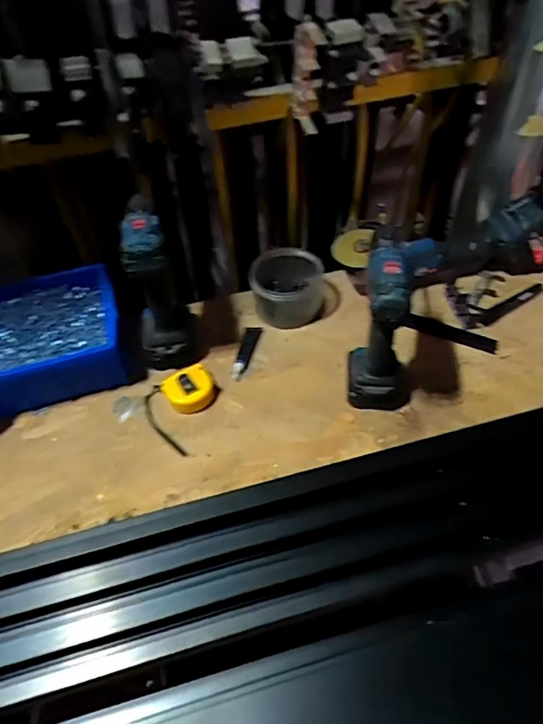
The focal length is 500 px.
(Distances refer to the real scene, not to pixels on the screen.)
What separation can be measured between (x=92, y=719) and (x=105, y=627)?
0.077 meters

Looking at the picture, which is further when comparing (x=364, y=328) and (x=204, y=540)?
(x=364, y=328)

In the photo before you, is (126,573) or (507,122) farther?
(507,122)

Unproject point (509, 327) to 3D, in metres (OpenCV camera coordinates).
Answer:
(0.367, -0.054, 0.767)

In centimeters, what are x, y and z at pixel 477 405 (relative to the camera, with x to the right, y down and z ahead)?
(28.3, 5.9, 68.4)

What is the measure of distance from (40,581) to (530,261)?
0.842 metres

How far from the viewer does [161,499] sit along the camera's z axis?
617 mm

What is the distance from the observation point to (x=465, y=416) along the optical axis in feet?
2.210

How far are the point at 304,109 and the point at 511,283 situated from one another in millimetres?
461

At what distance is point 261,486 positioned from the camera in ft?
1.995

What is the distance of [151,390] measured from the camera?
0.711m

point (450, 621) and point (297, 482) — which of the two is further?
point (297, 482)

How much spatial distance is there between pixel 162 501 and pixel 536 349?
58.1 centimetres

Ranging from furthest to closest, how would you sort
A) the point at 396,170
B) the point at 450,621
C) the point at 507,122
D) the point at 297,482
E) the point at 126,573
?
the point at 396,170 > the point at 507,122 > the point at 297,482 > the point at 126,573 > the point at 450,621

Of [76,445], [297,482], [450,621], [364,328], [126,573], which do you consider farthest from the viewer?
[364,328]

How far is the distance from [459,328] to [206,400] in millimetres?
407

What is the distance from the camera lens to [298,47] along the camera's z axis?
2.527 feet

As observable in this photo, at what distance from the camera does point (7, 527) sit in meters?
0.595

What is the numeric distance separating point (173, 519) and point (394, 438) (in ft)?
0.980

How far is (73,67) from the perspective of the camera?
2.255 feet

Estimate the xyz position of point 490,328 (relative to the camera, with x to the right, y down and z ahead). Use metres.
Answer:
(0.338, -0.052, 0.767)

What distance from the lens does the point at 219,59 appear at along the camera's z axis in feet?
2.388

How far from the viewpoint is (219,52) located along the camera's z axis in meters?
0.730
